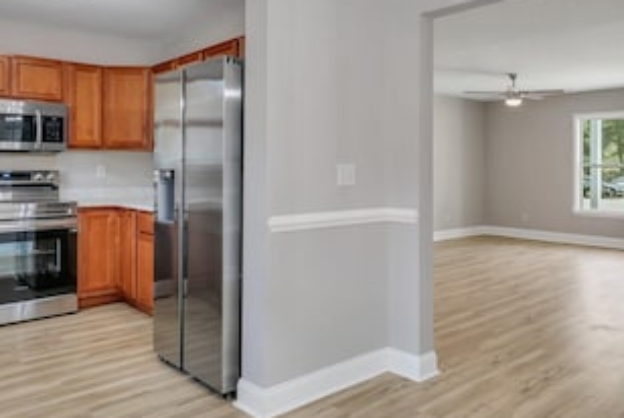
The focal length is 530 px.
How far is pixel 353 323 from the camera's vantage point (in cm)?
319

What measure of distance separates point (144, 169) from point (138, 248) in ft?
3.98

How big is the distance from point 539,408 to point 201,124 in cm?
242

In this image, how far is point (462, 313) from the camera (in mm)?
4462

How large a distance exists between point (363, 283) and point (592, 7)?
107 inches

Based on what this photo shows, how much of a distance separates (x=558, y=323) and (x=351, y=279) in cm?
200

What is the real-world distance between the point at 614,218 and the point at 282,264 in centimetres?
666

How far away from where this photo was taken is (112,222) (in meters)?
5.25

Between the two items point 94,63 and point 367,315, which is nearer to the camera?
point 367,315

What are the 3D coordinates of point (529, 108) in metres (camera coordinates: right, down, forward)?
(3.82, -1.75, 8.57)

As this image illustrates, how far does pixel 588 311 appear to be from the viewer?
4.32 m

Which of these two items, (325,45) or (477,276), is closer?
(325,45)

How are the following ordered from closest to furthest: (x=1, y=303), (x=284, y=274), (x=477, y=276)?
(x=284, y=274), (x=1, y=303), (x=477, y=276)

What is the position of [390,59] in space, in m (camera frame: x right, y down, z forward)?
(0.50, -0.93, 3.19)

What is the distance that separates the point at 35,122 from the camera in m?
5.01

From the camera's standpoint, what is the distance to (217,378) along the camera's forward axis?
10.3ft

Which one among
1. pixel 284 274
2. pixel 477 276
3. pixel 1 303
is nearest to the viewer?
pixel 284 274

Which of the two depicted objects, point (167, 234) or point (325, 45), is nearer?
point (325, 45)

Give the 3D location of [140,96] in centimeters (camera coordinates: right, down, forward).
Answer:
(-156, -110, 544)

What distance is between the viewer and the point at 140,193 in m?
5.92

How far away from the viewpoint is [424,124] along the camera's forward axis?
3.09m

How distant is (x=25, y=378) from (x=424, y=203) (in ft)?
8.44

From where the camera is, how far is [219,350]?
3140 mm
